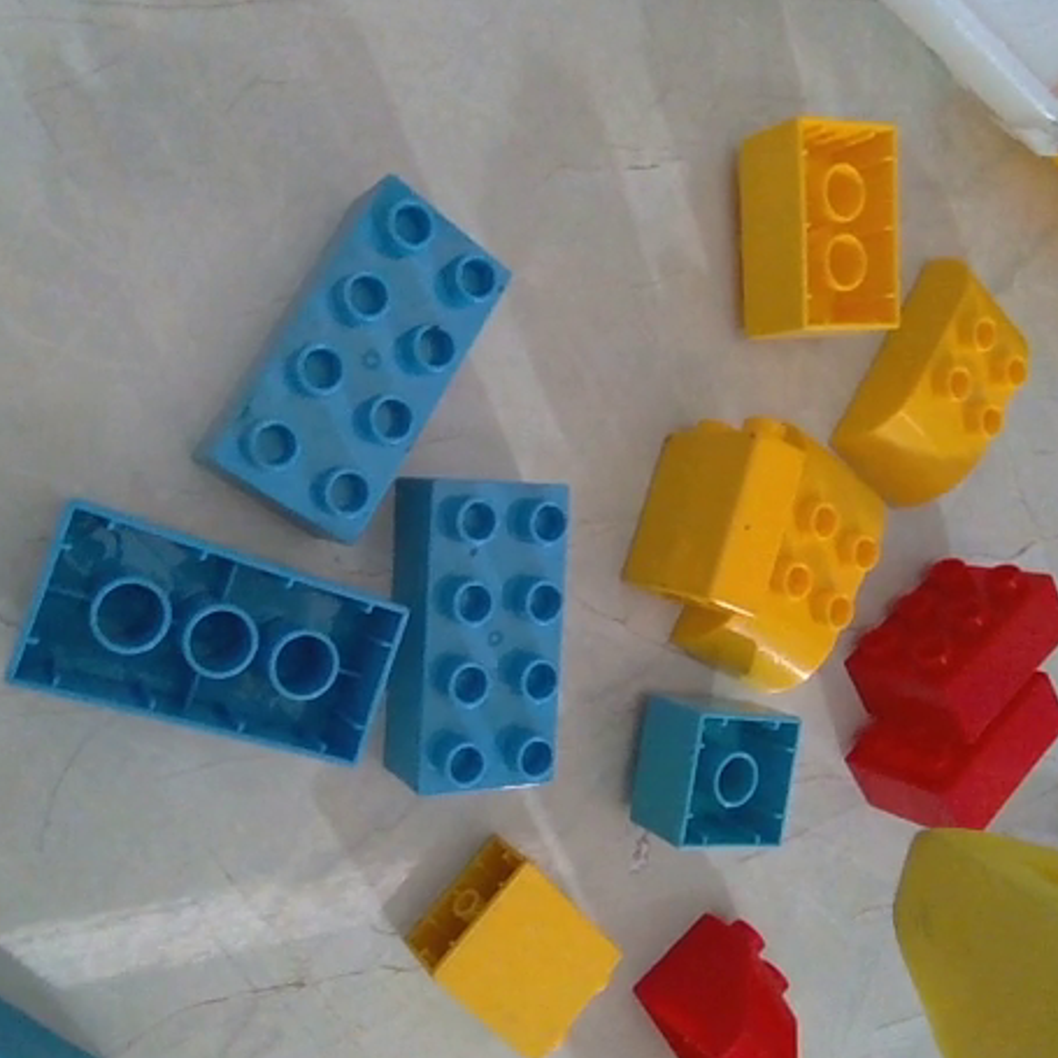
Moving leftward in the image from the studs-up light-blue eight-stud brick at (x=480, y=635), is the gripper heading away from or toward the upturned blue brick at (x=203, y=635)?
Toward.
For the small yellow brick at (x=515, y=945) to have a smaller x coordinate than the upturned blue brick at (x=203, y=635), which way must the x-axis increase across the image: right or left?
Left.
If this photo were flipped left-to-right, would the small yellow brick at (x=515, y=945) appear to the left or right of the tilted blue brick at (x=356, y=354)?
Left.
